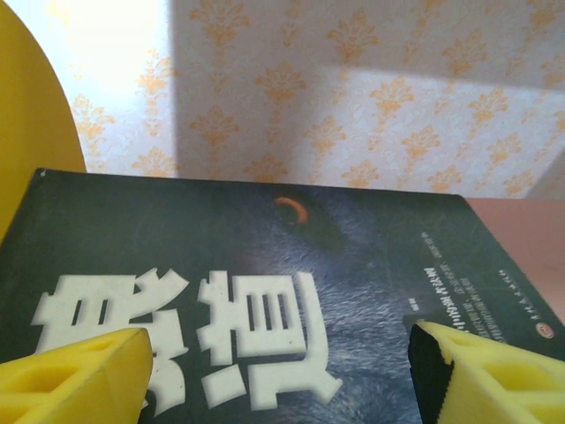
Comparing how far the surface at x=29, y=321 and the surface at x=77, y=200 are from the camera, the farther is the surface at x=77, y=200.
The image puts the glossy black paperback at x=265, y=256 at a depth of 0.14 m.
Of the surface at x=523, y=317 and the surface at x=243, y=107, the camera is closer to the surface at x=523, y=317.
Measured in 3D, the distance from the glossy black paperback at x=265, y=256 to the surface at x=29, y=321 is 0.08 m.
